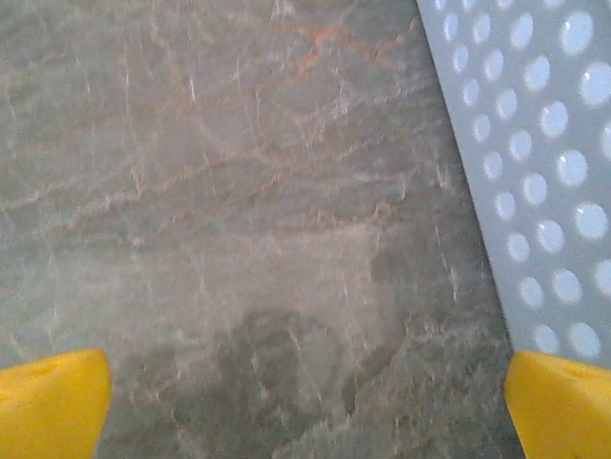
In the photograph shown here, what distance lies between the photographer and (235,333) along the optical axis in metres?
0.134

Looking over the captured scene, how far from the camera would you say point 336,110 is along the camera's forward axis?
161mm

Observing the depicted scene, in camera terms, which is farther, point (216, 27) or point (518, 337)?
point (216, 27)

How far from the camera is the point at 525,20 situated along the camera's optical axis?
0.107 metres

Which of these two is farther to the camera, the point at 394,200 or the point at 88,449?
the point at 394,200

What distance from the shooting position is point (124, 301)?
0.435 feet

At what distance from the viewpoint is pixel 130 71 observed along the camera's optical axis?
0.156 meters

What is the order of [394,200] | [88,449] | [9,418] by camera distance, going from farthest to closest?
[394,200] → [88,449] → [9,418]

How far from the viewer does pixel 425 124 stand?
0.164m

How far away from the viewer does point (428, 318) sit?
142mm

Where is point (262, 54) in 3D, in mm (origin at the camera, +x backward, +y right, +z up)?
(-164, -18, 73)

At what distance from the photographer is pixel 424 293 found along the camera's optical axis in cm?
14.5

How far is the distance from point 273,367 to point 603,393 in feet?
0.297

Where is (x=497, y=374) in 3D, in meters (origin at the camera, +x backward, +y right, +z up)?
(-0.140, 0.068, -0.051)

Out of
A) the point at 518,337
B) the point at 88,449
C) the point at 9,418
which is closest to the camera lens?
the point at 9,418

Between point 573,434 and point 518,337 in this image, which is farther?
point 518,337

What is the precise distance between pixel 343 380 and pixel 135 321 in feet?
0.236

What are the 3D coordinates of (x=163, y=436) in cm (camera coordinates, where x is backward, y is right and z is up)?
(-12.4, -4.4, -6.4)

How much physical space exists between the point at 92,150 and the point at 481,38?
0.463 ft

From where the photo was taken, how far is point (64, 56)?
154 millimetres

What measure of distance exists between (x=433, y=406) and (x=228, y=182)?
107 millimetres

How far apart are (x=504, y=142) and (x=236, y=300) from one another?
10.1 cm

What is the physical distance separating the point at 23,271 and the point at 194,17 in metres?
0.118
